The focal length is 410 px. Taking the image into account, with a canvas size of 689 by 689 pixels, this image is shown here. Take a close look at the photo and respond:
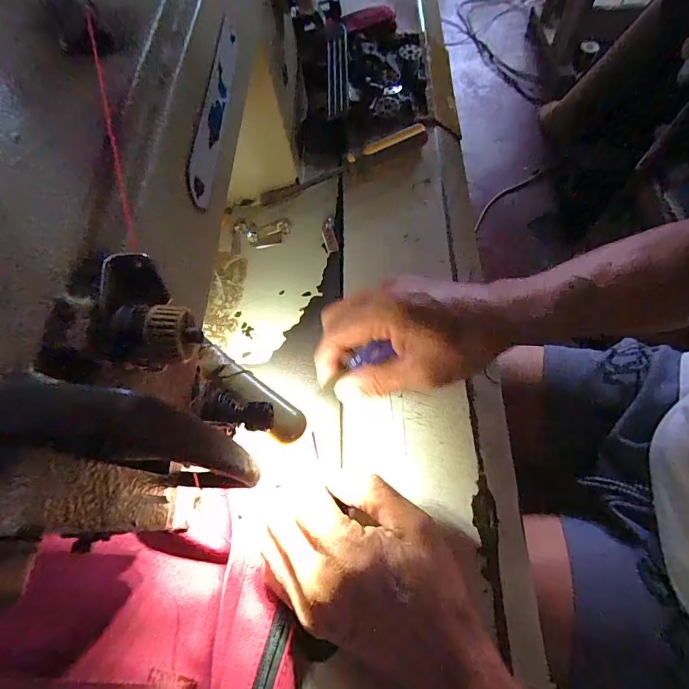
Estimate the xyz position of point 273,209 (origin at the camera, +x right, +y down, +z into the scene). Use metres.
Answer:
(-0.066, -0.125, 0.376)

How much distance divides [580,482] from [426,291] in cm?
31.9

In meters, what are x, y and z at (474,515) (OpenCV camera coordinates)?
(0.084, 0.111, 0.276)

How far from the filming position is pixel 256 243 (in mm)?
365

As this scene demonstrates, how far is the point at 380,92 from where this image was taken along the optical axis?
42.3cm

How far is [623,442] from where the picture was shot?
43.2 centimetres

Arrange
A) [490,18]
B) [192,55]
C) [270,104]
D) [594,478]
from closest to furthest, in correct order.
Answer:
[192,55] → [270,104] → [594,478] → [490,18]

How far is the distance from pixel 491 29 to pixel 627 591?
2.092 meters

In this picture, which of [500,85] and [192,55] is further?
[500,85]

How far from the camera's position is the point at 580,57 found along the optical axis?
5.082 ft

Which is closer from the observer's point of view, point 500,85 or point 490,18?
point 500,85

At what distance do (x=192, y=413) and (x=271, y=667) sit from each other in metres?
0.160

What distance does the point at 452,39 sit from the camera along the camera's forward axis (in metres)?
1.611

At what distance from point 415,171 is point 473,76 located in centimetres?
155.9

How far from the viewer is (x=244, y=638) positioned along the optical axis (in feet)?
0.792

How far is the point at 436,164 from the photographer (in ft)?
1.281

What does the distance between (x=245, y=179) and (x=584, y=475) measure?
1.465 feet

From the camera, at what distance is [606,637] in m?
0.365

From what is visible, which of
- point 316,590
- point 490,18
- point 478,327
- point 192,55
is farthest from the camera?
point 490,18

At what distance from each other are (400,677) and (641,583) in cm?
26.6

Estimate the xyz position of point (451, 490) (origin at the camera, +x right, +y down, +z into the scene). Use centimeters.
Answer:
(7.1, 9.6, 28.2)

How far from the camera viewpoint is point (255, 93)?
11.57 inches

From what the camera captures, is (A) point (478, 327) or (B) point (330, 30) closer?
(A) point (478, 327)
